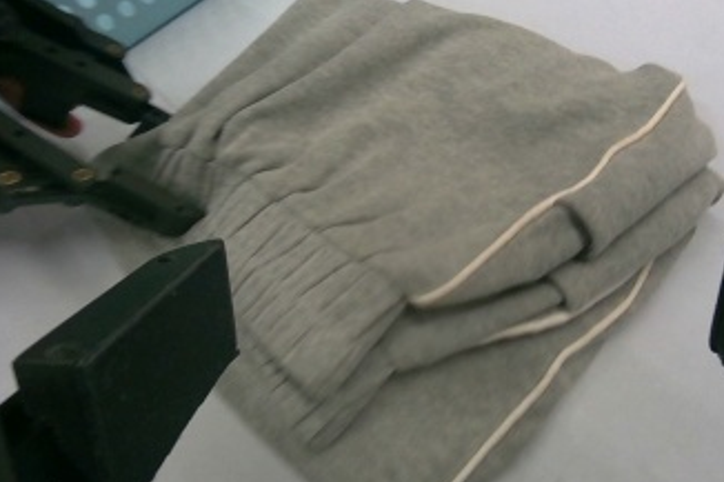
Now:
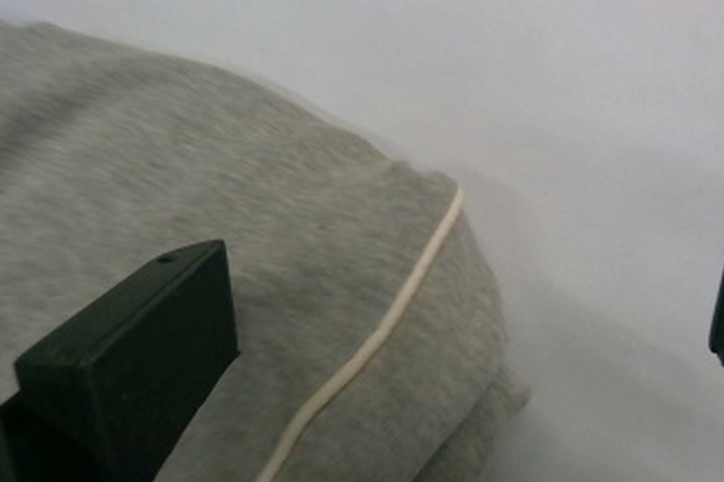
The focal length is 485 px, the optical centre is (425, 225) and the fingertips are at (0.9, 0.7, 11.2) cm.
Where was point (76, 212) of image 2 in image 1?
[419, 99]
